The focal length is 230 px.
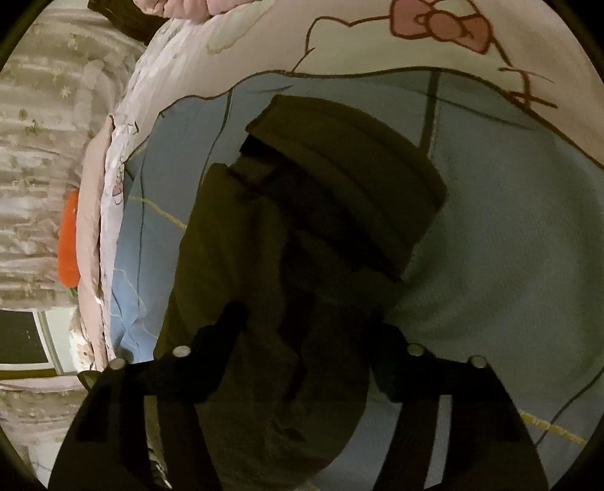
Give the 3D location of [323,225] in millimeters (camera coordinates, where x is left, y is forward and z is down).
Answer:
(-10, 90, -8)

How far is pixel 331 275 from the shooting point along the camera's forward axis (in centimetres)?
9.1

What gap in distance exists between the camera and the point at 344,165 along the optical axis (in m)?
0.083

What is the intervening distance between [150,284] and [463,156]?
331 millimetres

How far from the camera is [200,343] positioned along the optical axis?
80 mm

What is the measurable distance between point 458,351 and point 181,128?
302mm

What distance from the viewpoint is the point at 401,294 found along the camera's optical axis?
9.8 cm

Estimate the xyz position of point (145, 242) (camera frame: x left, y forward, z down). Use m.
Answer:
(0.204, 0.262, -0.005)

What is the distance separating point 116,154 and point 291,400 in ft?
2.493

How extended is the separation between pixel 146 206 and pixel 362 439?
34.2 cm

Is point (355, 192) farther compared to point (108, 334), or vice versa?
point (108, 334)

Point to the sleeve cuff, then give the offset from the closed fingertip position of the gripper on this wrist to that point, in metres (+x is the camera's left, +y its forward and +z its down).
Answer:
(340, 181), offset (-0.014, -0.046, -0.060)

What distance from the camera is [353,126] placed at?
0.083 meters

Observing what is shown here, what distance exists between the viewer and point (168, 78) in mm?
277

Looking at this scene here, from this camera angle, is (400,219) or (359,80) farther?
(359,80)

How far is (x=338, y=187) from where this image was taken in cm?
8.4

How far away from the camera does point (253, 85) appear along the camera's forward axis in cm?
15.1

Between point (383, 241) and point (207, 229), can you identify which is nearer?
point (383, 241)
